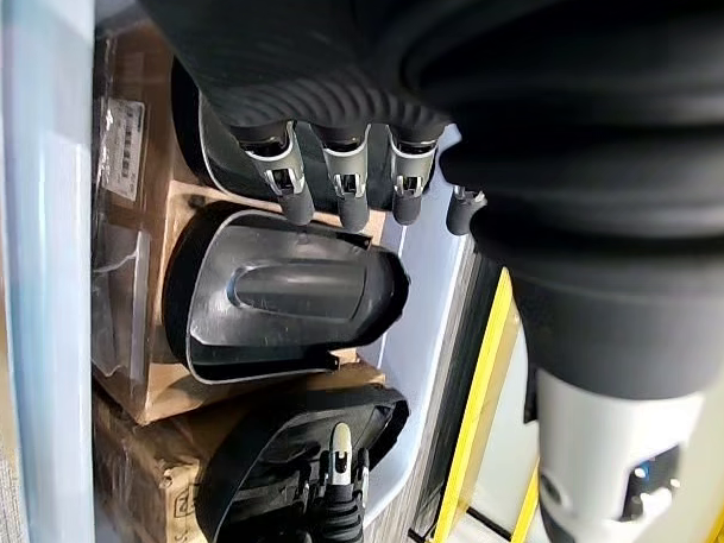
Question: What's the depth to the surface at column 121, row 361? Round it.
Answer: 29 cm

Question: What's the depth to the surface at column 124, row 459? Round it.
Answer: 30 cm

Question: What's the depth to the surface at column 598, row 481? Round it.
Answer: 6 cm

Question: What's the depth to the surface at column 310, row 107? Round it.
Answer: 9 cm

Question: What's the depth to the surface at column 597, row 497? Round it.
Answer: 6 cm

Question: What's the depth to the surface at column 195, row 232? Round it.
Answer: 26 cm

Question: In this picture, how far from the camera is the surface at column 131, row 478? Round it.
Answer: 30 cm

